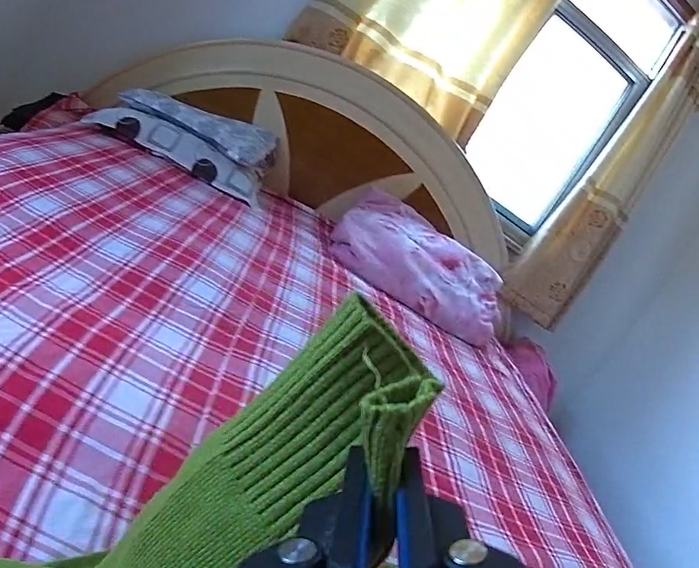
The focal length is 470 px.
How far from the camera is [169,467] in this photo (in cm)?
35.7

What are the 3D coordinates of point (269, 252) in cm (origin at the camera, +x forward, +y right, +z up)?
(100.2, -17.4, 7.0)

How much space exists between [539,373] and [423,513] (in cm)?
173.4

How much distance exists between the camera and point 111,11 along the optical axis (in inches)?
50.42

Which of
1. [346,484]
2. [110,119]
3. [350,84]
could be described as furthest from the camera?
[350,84]

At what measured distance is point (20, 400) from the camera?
31.7 cm

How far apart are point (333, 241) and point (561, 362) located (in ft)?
4.09

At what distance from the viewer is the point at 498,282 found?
4.555ft

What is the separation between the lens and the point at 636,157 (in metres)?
1.49

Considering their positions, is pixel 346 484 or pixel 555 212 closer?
pixel 346 484

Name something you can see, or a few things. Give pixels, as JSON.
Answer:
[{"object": "green sleeve cuff", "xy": [391, 408]}]

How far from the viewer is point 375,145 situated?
4.989ft

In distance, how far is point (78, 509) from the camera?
0.883 feet

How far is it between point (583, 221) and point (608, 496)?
1.10m

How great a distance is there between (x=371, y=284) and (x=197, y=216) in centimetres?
50.1

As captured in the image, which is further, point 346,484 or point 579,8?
point 579,8

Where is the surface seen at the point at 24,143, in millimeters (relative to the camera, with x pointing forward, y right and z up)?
(770, -680, 315)

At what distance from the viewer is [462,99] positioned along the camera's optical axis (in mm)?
1528
